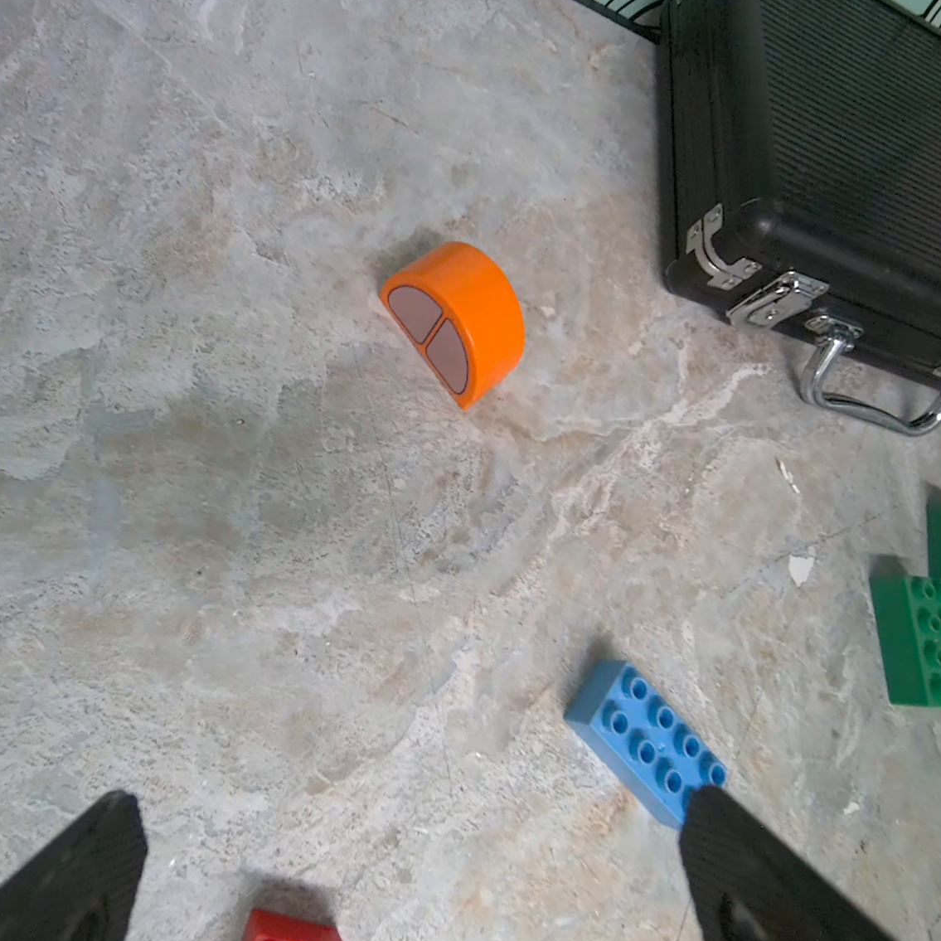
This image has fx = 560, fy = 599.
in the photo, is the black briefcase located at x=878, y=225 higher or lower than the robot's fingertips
In the photo, the black briefcase located at x=878, y=225 appears higher than the robot's fingertips.
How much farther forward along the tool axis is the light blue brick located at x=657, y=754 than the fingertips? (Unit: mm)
95 mm or so.
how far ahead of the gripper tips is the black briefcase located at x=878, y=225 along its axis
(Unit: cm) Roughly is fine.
25 cm from the fingertips.
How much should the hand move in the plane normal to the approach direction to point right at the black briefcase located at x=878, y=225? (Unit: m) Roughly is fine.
To line the gripper up with the black briefcase located at x=878, y=225 in its own frame, it should move 0.24 m right and 0.07 m up.
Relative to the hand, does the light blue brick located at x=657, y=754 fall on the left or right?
Right, that's it.
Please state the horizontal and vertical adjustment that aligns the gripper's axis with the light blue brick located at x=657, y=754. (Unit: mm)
Move the gripper 99 mm right and 104 mm down.
